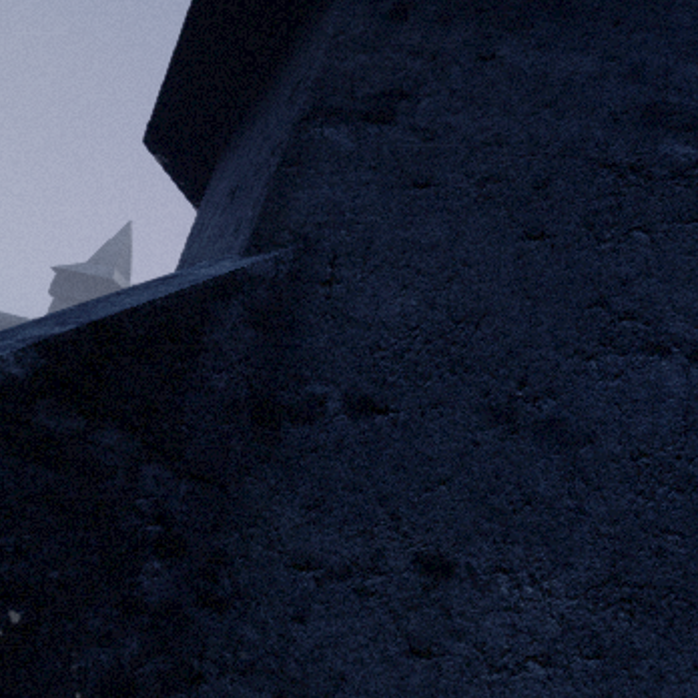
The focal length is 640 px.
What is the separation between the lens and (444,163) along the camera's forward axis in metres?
3.08

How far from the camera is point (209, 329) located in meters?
2.61

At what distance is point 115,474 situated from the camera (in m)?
2.28

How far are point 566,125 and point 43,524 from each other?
270 cm

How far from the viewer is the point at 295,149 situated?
3291 millimetres

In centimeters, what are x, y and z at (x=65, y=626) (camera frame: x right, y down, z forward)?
(-99, 97, 212)

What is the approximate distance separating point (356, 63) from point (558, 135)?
3.55ft

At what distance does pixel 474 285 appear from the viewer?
2.82 meters

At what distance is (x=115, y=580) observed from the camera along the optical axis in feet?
7.48

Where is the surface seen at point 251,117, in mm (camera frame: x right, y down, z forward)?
(-757, -1755, 5278)

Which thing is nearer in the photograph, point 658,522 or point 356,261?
point 658,522

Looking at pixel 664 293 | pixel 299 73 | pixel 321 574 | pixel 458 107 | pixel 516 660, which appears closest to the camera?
pixel 516 660

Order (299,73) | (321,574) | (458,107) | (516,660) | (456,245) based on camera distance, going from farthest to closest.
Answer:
1. (299,73)
2. (458,107)
3. (456,245)
4. (321,574)
5. (516,660)

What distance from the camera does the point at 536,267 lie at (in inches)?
110

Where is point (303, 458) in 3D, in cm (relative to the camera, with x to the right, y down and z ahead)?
(-19, 47, 268)

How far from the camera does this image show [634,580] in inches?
88.4

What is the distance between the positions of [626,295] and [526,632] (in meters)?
1.40

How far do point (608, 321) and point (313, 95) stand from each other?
1.83 m

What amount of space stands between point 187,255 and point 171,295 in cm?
342

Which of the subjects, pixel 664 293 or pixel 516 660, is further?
pixel 664 293

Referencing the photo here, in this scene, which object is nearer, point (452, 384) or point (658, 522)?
point (658, 522)

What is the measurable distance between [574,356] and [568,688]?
1.27 m

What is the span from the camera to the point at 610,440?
96.7 inches
